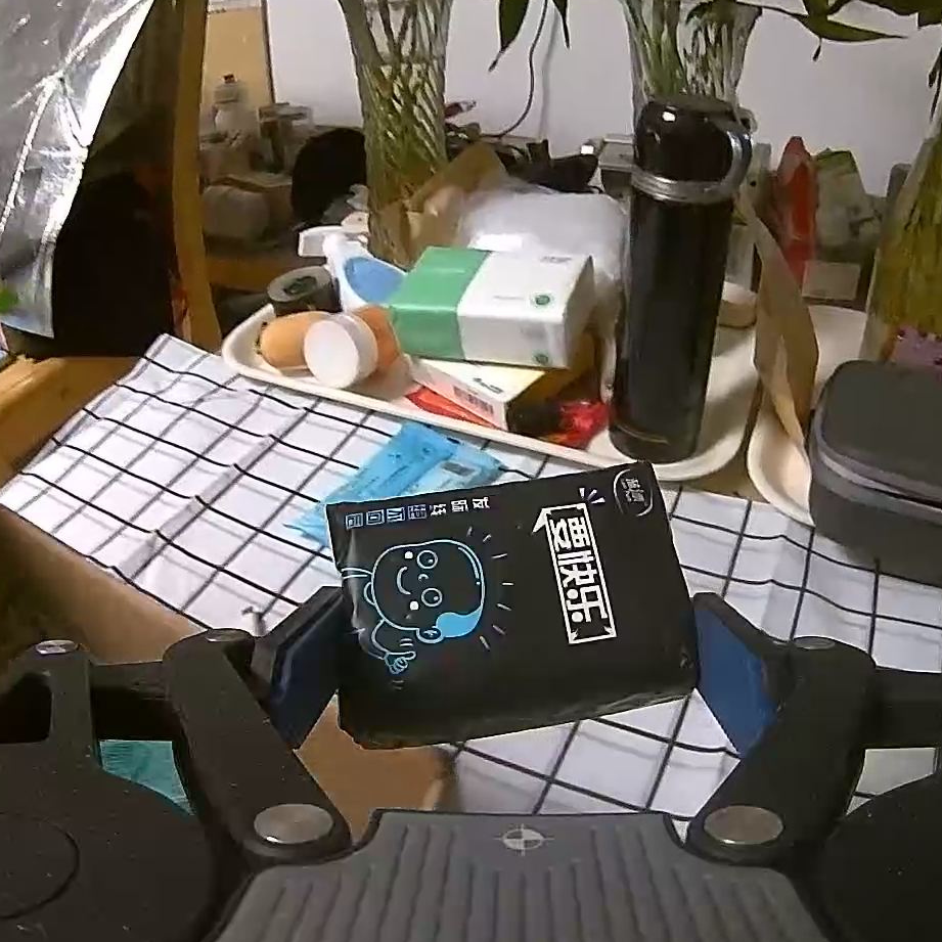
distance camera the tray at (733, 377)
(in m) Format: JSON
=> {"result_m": 0.594}
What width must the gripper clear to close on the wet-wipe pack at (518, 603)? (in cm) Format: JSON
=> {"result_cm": 5.5}
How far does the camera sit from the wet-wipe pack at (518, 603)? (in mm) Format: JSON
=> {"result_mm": 122}
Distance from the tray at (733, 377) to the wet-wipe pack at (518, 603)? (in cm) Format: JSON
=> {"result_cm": 50.5}
